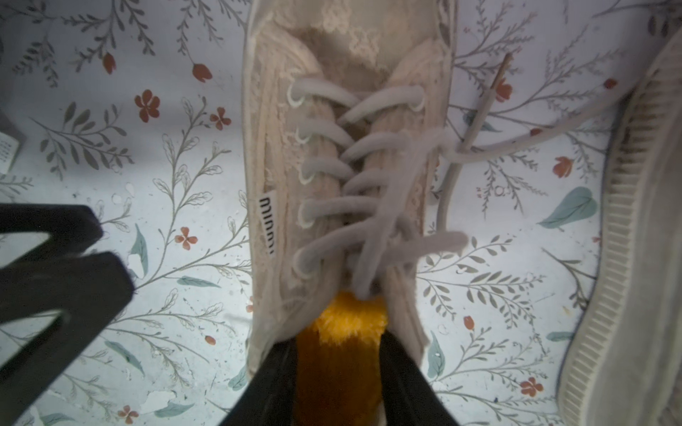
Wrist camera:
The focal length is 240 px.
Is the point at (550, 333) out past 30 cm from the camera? no
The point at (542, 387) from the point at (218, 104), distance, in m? 0.274 m
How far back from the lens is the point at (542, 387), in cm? 16.2 cm
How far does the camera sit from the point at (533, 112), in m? 0.138 m
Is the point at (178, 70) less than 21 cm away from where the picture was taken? yes
